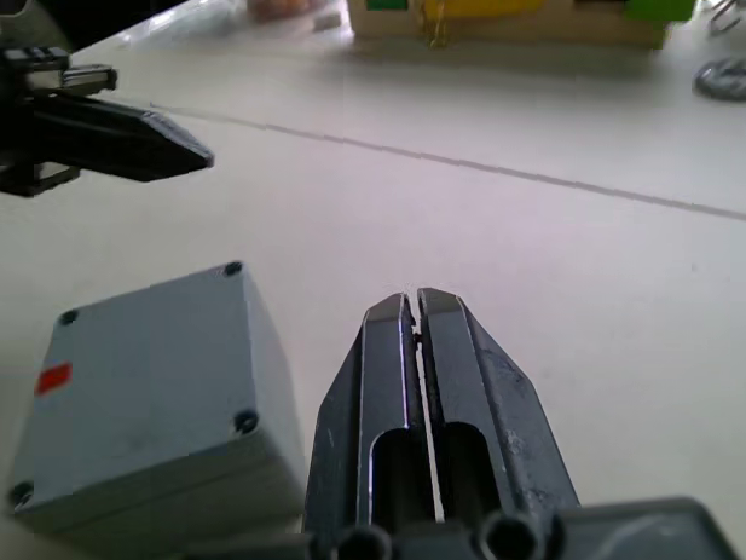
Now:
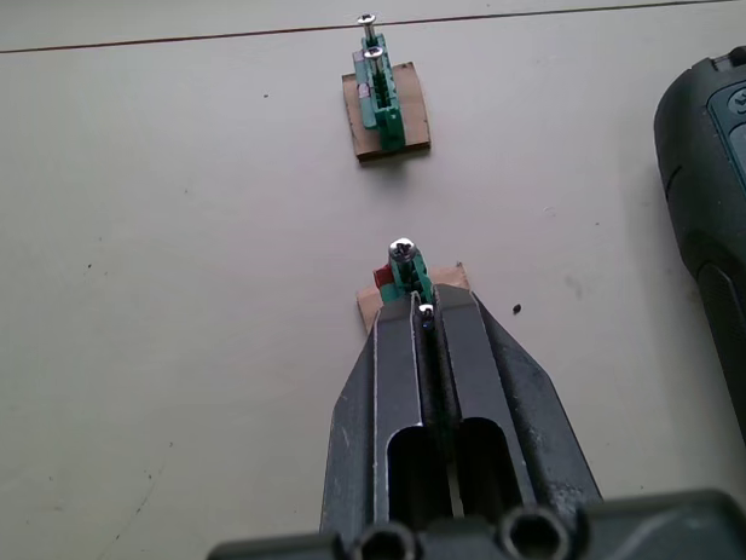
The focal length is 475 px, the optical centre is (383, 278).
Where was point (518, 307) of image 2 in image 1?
out of view
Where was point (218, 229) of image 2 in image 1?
[702, 403]
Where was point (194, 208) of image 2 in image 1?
[674, 376]
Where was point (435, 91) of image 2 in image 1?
out of view
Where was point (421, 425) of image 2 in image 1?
on the gripper
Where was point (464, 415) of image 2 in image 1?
on the gripper
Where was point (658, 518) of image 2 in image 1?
on the gripper
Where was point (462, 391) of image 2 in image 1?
on the gripper
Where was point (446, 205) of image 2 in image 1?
out of view
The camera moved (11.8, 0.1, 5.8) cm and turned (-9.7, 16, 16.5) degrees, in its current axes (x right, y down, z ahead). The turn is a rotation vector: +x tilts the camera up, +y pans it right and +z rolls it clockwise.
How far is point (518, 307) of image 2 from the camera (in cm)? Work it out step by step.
Same point in image 1: out of view, so can't triangulate
Depth ≈ 11.9 cm
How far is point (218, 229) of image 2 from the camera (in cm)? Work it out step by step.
Same point in image 1: (702, 403)
Lens distortion: small
Corrected for the turn = (702, 403) rotated by (9.7, -16, -16.5) degrees = (542, 246)
Shift in x = 542 - 218 = 324 px
Pixels from centre = 542 - 383 = 159 px
Depth = (focal length · move right - pixels from centre · move ahead) / shift = (475 · 11.8 - 159 · 5.8) / 324 = (5605 - 922.2) / 324 = 4682.8 / 324 = 14.5 cm
